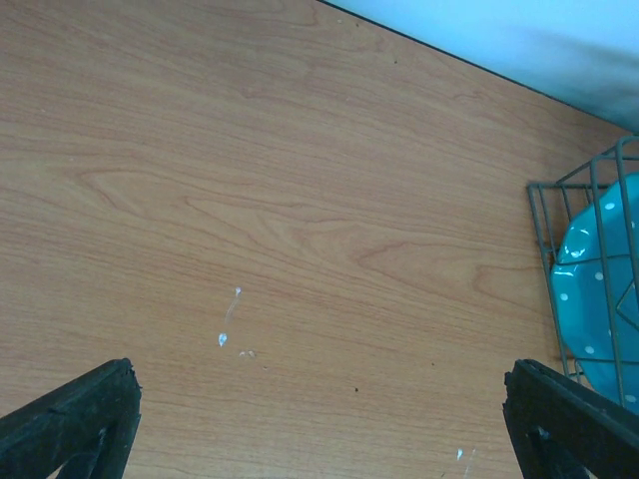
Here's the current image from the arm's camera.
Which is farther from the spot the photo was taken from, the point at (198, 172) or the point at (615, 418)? point at (198, 172)
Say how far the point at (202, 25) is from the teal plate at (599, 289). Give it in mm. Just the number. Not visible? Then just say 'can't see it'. 384
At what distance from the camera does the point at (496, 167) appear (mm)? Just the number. 358
